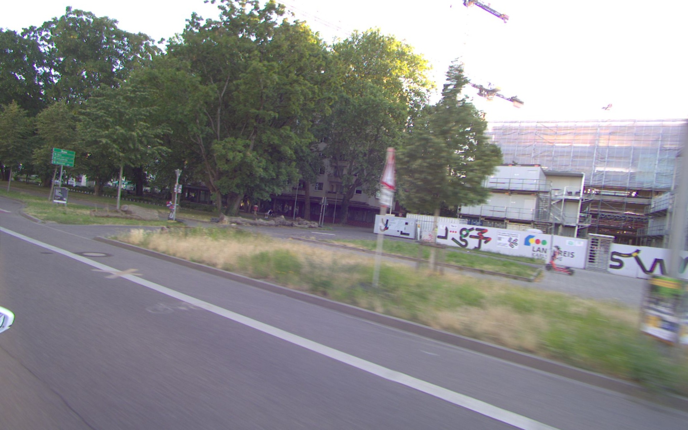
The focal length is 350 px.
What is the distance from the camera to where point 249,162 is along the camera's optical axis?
2272 cm

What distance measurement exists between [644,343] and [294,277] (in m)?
6.20

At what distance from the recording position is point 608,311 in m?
8.14

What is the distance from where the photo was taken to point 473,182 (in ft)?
31.9

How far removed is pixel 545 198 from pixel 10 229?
1537 inches

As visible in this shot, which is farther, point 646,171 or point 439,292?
point 646,171

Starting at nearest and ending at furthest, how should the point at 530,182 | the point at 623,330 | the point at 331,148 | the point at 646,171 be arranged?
the point at 623,330 → the point at 530,182 → the point at 331,148 → the point at 646,171

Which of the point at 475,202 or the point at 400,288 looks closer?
the point at 400,288

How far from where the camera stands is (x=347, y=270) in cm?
866

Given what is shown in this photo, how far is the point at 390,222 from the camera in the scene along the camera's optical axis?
38542 millimetres

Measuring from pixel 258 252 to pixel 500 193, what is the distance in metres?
32.7

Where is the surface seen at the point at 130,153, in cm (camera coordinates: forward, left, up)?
(1994, 1210, 387)

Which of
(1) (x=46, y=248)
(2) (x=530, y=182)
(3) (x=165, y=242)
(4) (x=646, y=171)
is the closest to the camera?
(1) (x=46, y=248)

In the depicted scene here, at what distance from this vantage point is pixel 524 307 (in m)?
6.42

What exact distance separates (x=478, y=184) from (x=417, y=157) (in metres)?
1.79

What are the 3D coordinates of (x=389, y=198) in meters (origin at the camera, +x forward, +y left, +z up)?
(7.43, -0.93, 0.53)

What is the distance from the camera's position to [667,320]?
16.6 ft

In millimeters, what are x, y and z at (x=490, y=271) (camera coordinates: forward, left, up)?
(13915, -5696, -1755)

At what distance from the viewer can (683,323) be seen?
478 centimetres

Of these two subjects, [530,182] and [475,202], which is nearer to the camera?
[475,202]

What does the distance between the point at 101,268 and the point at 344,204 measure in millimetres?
43707

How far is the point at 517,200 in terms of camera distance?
3628cm

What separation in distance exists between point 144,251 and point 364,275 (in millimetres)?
6128
